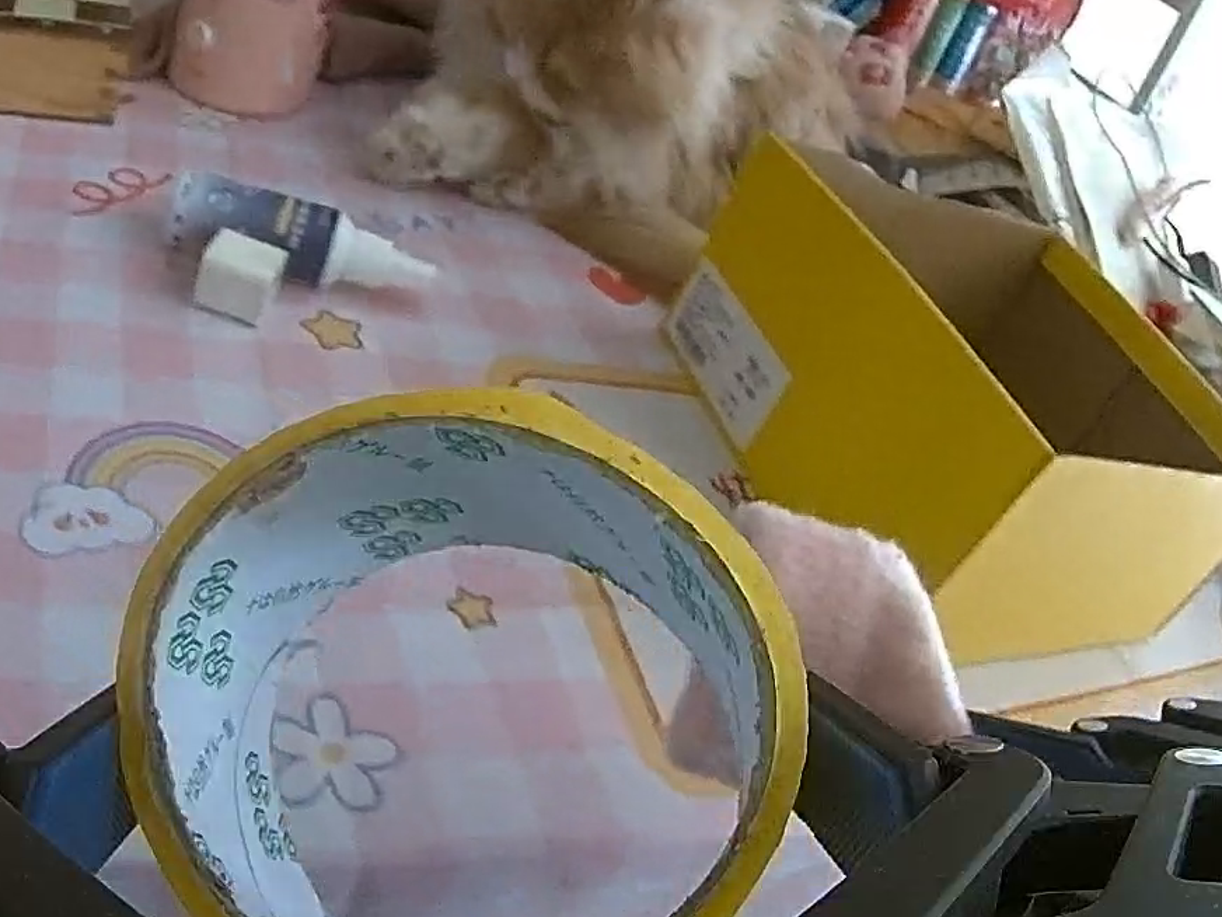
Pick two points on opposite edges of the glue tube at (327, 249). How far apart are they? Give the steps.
Physical size ≈ 11.3 cm
Opposite edges: (172, 204), (432, 280)
Size in the image = √((432 − 172)² + (280 − 204)²) = 271 px
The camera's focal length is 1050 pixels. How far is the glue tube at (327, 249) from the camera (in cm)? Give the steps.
Distance from the camera = focal length × physical size ÷ size in the image = 1050 × 11.3 ÷ 271 = 43.8 cm
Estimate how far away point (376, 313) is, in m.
0.44
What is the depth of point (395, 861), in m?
0.25
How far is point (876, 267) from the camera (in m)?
0.38
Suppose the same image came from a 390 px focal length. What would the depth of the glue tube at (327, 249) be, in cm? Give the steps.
Distance from the camera = focal length × physical size ÷ size in the image = 390 × 11.3 ÷ 271 = 16.3 cm
